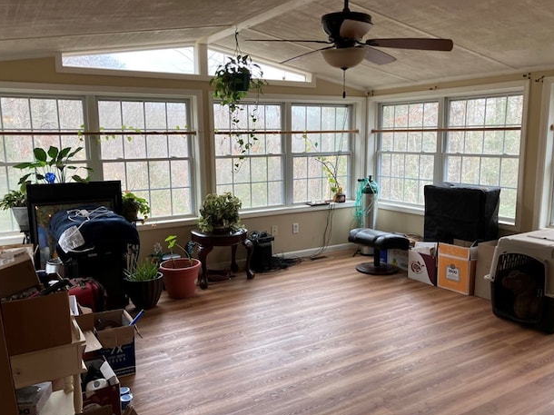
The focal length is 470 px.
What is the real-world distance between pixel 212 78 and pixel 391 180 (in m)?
2.69

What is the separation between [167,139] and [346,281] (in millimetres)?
2429

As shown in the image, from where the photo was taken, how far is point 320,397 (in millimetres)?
2721

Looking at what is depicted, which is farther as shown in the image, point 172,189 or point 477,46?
point 172,189

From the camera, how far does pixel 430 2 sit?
3.29 metres

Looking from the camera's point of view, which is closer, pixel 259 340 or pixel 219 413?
pixel 219 413

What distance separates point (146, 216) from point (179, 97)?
1.34 metres

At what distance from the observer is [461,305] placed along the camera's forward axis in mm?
4163

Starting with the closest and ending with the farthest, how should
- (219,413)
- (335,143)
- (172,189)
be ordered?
(219,413), (172,189), (335,143)

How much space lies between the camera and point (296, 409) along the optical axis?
8.56 ft

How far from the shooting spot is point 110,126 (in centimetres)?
473

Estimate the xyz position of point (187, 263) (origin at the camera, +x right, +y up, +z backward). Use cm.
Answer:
(-88, -55, -462)

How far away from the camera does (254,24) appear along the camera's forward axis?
4.26 meters

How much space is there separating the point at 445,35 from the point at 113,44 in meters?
3.04

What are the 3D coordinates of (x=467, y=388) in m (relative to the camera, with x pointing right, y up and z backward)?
(1.14, -1.08, -2.79)

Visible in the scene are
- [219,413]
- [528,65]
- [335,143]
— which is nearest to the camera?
[219,413]

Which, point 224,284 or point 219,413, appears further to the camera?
point 224,284

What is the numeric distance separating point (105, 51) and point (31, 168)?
1.36 m

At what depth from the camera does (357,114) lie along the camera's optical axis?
617 cm

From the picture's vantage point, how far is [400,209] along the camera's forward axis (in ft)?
19.0

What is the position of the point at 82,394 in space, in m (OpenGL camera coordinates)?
(-0.93, -0.89, -2.23)

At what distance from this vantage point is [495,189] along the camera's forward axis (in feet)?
14.7

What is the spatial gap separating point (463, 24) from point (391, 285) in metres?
2.50
